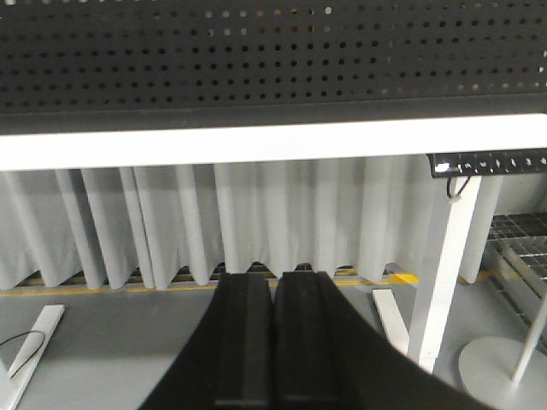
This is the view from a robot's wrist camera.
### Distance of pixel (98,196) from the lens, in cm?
126.5 cm

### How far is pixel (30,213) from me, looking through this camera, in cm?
130.7 cm

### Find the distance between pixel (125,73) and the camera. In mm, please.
426 mm

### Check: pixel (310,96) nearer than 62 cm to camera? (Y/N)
Y

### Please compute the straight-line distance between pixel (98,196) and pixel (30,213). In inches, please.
9.2 in

